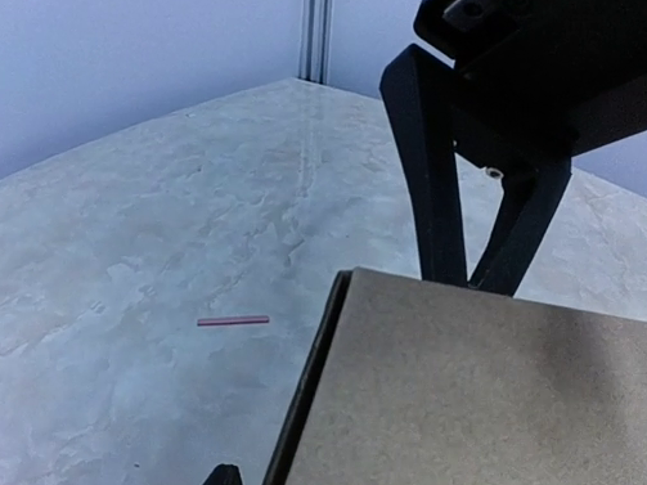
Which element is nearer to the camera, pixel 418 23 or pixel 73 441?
pixel 418 23

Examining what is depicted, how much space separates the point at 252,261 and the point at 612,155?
1.432 ft

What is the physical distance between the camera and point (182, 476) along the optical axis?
0.15 meters

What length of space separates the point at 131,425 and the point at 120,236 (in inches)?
5.61

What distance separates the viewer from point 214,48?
49.8 centimetres

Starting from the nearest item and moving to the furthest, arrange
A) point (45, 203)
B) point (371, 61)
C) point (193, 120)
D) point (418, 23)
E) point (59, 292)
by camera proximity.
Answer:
point (418, 23)
point (59, 292)
point (45, 203)
point (193, 120)
point (371, 61)

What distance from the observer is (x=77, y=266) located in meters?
0.24

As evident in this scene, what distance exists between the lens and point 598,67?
0.329 feet

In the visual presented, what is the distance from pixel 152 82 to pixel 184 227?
25.2 centimetres

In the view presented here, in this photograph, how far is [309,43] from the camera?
62.7cm

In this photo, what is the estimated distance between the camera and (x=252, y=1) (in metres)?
0.51

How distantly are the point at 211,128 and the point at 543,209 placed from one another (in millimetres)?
364

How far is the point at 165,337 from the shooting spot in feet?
0.67

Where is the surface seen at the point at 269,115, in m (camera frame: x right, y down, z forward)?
(-0.057, -0.134, 0.465)

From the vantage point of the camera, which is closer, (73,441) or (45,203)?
(73,441)

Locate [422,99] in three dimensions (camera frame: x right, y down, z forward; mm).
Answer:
(26, -38, 114)

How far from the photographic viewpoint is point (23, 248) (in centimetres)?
25.1

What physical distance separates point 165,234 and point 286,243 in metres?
0.08

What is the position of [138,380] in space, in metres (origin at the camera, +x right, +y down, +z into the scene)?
(-0.082, 0.060, 0.183)

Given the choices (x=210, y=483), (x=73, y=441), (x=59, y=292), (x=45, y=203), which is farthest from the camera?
(x=45, y=203)

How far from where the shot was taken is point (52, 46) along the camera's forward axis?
0.34m

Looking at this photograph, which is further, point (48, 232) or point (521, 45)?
point (48, 232)

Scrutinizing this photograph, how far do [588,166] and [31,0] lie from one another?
60.4 centimetres
